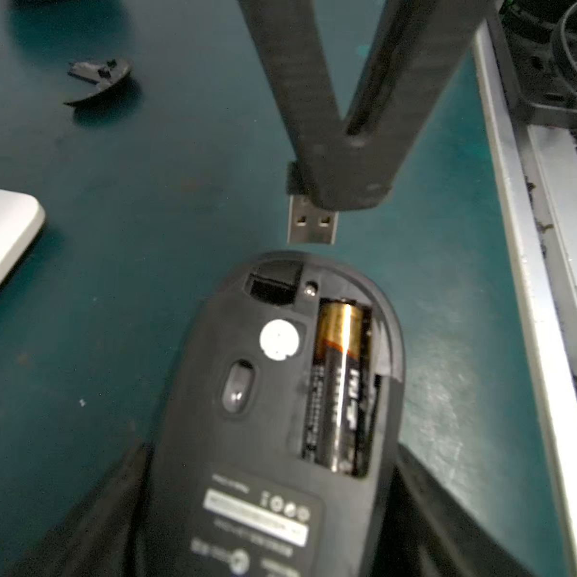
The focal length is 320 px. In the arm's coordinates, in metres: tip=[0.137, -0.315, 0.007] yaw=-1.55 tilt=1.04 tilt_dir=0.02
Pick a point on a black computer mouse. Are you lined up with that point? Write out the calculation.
Black computer mouse: pixel (276, 400)
Where the gripper would land if lowered vertically: (268, 462)
Gap right in the picture ≈ 0.002 m
Gap up in the picture ≈ 0.009 m
Picture right, in the arm's axes = (cos(yaw), sin(yaw)) = (cos(-1.55), sin(-1.55)) = (0.021, -1.000)
Picture up, in the arm's axes = (-sin(yaw), cos(yaw)) = (1.000, 0.021)
Move = gap right × picture right + gap up × picture up = 0.002 × (0.021, -1.000) + 0.009 × (1.000, 0.021) = (0.009, -0.002) m
Target = tip + move = (0.137, -0.315) + (0.009, -0.002) = (0.146, -0.317) m
Length of the move = √(0.009² + (-0.002)²) = 0.009 m
Lined up (within 0.02 m)? 0.009 < 0.02, so yes
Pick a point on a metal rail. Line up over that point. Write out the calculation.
Metal rail: pixel (560, 298)
Where the gripper would land if lowered vertically: (268, 462)
Gap right in the picture ≈ 0.117 m
Gap up in the picture ≈ 0.054 m
Picture right, in the arm's axes = (cos(yaw), sin(yaw)) = (cos(-1.55), sin(-1.55)) = (0.021, -1.000)
Picture up, in the arm's axes = (-sin(yaw), cos(yaw)) = (1.000, 0.021)
Move = gap right × picture right + gap up × picture up = 0.117 × (0.021, -1.000) + 0.054 × (1.000, 0.021) = (0.056, -0.116) m
Target = tip + move = (0.137, -0.315) + (0.056, -0.116) = (0.193, -0.431) m
Length of the move = √(0.056² + (-0.116)²) = 0.129 m
Lined up before moving (within 0.02 m)? 0.129 ≥ 0.02, so no
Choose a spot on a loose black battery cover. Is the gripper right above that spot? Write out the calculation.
Loose black battery cover: pixel (101, 79)
Where the gripper would land if lowered vertically: (268, 462)
Gap right in the picture ≈ -0.105 m
Gap up in the picture ≈ 0.203 m
Picture right, in the arm's axes = (cos(yaw), sin(yaw)) = (cos(-1.55), sin(-1.55)) = (0.021, -1.000)
Picture up, in the arm's axes = (-sin(yaw), cos(yaw)) = (1.000, 0.021)
Move = gap right × picture right + gap up × picture up = -0.105 × (0.021, -1.000) + 0.203 × (1.000, 0.021) = (0.201, 0.109) m
Target = tip + move = (0.137, -0.315) + (0.201, 0.109) = (0.338, -0.206) m
Length of the move = √(0.201² + 0.109²) = 0.229 m
Lined up (within 0.02 m)? 0.229 ≥ 0.02, so no
